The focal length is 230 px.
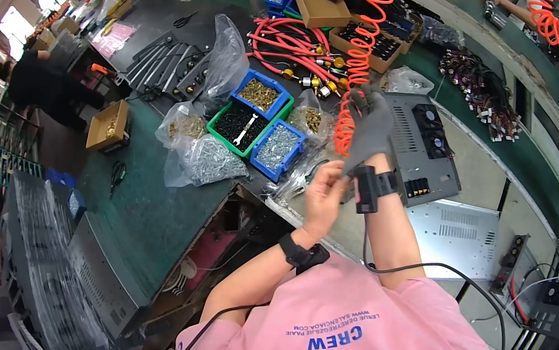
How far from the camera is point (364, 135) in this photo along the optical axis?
34.3 cm

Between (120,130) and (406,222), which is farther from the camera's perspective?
(120,130)

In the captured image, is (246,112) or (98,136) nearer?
(246,112)

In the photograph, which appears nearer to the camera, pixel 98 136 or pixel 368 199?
pixel 368 199

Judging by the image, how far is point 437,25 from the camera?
0.690m

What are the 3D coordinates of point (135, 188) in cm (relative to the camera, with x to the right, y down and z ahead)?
(-55.0, 5.1, 73.5)

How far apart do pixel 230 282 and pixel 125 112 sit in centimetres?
78.5

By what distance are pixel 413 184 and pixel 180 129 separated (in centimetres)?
74.0

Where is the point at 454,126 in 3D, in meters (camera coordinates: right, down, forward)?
(0.663, -0.187, 0.653)

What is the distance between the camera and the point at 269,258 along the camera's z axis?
35.2 cm

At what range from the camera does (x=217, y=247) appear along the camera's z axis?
104.1 centimetres

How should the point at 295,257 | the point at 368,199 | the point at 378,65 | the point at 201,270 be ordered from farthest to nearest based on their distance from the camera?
the point at 201,270
the point at 378,65
the point at 295,257
the point at 368,199

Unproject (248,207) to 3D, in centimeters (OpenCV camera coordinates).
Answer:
(-14.0, 14.7, 102.6)

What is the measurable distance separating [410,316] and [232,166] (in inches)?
22.87

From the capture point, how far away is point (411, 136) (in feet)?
2.057

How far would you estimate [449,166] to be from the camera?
1.987 feet

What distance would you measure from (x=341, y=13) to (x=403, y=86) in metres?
0.406

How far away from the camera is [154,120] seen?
0.814m

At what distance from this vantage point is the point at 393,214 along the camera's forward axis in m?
0.319

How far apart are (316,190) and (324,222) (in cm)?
5.3

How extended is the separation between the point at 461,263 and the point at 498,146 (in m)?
0.515

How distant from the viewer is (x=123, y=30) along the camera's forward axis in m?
1.148

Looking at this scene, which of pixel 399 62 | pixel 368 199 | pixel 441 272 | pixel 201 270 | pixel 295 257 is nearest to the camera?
pixel 368 199
